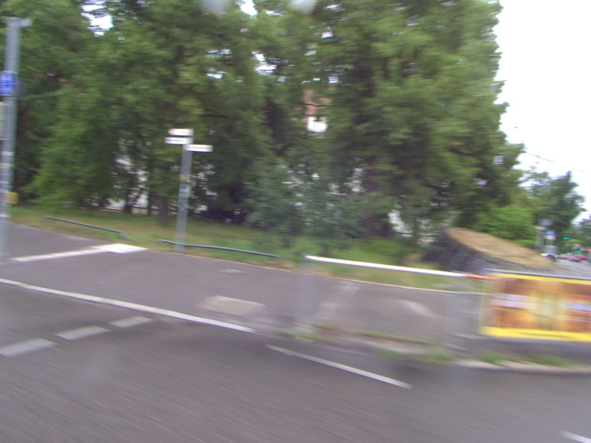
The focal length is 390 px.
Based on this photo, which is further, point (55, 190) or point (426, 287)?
point (55, 190)

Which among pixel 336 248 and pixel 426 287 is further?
pixel 336 248

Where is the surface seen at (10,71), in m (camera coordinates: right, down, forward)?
(-5.02, -2.55, 7.38)

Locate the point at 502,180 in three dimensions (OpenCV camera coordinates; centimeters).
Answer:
(953, -179, 1757)

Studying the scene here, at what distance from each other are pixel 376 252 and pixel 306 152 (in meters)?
8.37

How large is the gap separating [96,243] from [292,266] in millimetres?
5156

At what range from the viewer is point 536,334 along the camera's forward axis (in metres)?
5.22

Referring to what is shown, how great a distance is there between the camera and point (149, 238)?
12005 mm

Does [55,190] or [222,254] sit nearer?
[222,254]

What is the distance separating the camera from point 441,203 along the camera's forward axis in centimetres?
2139

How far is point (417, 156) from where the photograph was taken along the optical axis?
35.3 feet

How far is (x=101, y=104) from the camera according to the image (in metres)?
12.2

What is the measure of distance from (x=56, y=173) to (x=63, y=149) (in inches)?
47.3

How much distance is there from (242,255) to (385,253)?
4502 mm

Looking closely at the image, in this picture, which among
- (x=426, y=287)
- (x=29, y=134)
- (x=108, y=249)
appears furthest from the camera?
(x=29, y=134)

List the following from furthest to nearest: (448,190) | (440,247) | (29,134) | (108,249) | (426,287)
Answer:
1. (29,134)
2. (448,190)
3. (440,247)
4. (108,249)
5. (426,287)

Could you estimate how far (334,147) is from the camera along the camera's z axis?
36.6 feet

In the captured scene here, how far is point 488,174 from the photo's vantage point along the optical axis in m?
17.9

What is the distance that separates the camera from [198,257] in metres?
9.79

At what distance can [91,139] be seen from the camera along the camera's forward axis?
1254 cm

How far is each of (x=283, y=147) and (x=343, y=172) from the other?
39.9ft

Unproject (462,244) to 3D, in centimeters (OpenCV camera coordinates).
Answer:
(504, 66, 1155)

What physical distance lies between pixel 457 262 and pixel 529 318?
20.8ft
